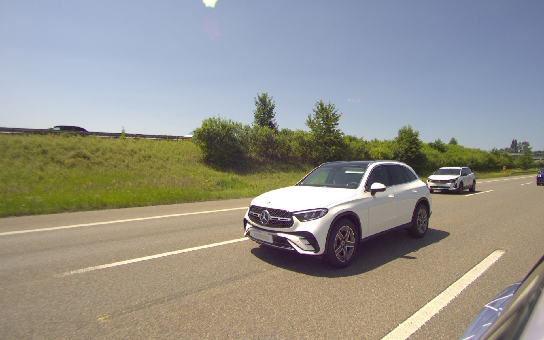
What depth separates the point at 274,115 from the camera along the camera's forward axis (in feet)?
103

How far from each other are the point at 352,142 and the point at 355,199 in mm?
35233

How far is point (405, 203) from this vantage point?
18.1ft

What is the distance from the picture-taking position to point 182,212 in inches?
376

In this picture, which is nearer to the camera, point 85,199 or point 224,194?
point 85,199

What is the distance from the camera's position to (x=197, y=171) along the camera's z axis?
71.1 ft

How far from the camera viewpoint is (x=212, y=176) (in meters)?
21.3

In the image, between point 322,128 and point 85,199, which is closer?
point 85,199

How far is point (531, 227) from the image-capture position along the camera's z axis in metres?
7.03

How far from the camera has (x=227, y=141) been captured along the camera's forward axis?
2493cm

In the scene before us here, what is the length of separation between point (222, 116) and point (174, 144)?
516 cm

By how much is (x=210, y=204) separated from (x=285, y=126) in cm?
2125

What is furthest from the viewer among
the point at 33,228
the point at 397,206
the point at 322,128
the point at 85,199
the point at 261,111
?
the point at 322,128

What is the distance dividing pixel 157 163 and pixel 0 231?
14133 millimetres

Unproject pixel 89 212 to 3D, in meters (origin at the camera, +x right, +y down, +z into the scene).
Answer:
(-6.06, 1.47, 9.50)

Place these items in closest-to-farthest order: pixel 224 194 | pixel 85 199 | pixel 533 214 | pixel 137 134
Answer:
pixel 533 214 → pixel 85 199 → pixel 224 194 → pixel 137 134

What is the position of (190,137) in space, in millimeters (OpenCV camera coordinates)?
(-7939, -2892, 28589)

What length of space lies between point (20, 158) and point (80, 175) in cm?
366

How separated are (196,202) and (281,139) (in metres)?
16.5

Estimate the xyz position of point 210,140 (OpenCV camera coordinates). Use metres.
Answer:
(-5.06, -2.24, 24.55)

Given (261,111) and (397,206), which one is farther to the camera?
(261,111)

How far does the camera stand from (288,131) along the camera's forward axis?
3181 centimetres

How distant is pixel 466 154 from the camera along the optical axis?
7099 centimetres
